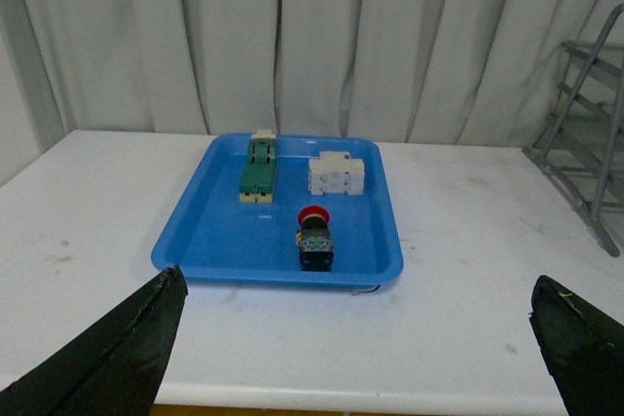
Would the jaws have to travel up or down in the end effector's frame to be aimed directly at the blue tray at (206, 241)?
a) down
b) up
a

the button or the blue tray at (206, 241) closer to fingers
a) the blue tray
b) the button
b

